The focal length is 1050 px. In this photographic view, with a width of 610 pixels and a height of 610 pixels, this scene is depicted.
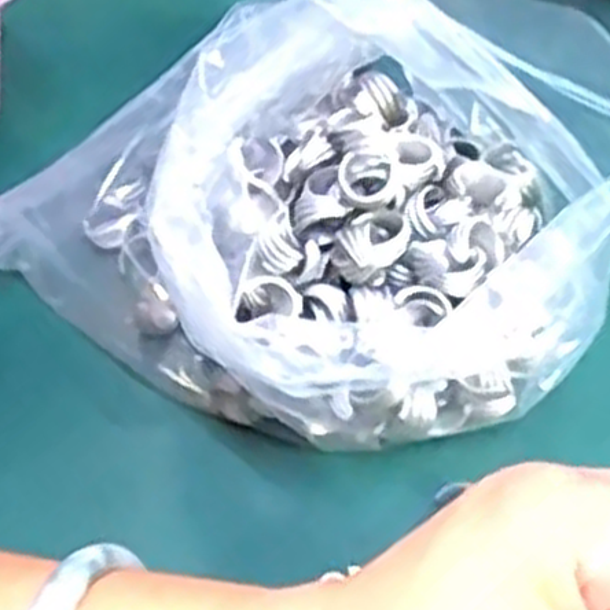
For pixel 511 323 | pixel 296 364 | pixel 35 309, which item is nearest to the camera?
pixel 296 364

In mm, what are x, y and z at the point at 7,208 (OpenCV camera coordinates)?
(-104, -34, 364)

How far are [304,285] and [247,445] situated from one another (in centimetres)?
6.0

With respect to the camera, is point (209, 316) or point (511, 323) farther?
point (511, 323)

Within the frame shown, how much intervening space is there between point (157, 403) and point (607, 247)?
0.517ft

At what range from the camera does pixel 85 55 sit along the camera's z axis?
18.86 inches

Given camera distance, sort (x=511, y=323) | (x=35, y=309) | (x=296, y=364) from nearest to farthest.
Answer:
(x=296, y=364) < (x=511, y=323) < (x=35, y=309)

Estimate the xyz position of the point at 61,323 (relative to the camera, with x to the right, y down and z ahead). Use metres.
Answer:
(-0.088, 0.007, 0.376)

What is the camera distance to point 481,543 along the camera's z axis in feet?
0.658

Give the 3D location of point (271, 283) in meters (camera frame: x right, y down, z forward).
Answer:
(-0.011, -0.007, 0.326)

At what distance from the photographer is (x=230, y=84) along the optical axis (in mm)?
329

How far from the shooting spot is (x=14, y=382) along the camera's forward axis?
362mm

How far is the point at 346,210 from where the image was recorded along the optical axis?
33.7cm

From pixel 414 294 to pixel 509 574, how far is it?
14.1cm

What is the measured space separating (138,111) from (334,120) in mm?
70

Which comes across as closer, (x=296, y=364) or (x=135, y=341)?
(x=296, y=364)

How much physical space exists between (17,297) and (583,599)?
0.246 metres

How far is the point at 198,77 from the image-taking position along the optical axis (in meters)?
0.316

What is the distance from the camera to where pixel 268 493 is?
13.46 inches

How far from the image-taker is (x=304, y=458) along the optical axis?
348mm

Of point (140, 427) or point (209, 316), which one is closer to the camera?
point (209, 316)

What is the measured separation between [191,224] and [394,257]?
63 mm

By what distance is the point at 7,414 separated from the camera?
354mm
